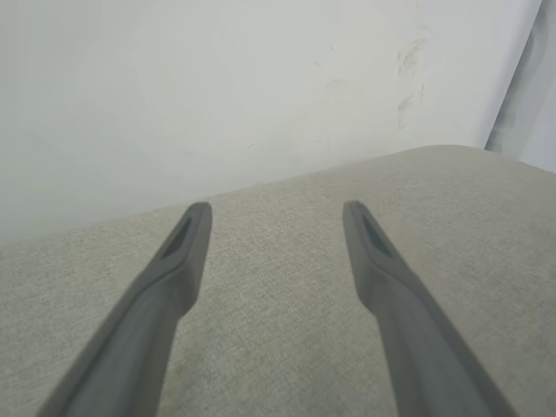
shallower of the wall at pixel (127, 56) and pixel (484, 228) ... pixel (484, 228)
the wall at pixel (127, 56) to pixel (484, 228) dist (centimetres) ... 39.0
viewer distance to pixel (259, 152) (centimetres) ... 51.4
